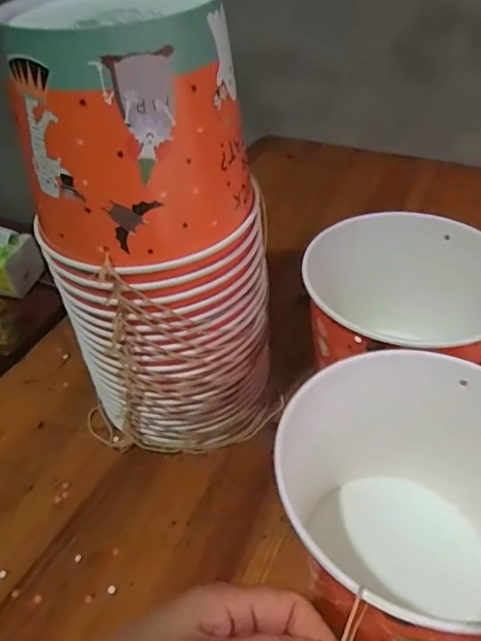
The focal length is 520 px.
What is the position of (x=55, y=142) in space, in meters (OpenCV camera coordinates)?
(-0.104, -0.101, 0.294)

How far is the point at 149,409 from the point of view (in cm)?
42.8

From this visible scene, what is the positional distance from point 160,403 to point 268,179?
0.44m

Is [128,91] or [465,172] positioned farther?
[465,172]

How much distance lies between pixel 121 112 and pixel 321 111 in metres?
0.71

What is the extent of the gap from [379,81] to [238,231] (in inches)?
23.91

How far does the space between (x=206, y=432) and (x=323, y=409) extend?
144mm

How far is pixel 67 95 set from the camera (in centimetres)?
27.4

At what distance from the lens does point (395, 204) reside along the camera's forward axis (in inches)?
29.03

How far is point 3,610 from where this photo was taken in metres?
0.37

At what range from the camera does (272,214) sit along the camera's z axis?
703mm

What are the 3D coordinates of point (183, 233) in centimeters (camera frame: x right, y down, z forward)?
(-3.6, -5.5, 32.9)

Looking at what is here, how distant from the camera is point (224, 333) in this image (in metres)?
0.39

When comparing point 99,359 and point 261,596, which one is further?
point 99,359

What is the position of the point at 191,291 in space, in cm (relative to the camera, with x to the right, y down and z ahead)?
(-3.3, -2.0, 35.4)

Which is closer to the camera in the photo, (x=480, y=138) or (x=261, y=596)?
(x=261, y=596)

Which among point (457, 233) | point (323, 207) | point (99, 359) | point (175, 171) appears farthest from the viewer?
point (323, 207)

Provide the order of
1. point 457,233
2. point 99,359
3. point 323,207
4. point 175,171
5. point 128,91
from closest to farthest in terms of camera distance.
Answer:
1. point 128,91
2. point 175,171
3. point 99,359
4. point 457,233
5. point 323,207

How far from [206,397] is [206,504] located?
85 millimetres

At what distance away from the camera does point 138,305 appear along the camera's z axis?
34.7 cm

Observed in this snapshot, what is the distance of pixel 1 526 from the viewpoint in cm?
41.9

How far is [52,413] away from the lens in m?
0.50

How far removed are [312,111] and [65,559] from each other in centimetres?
79.8
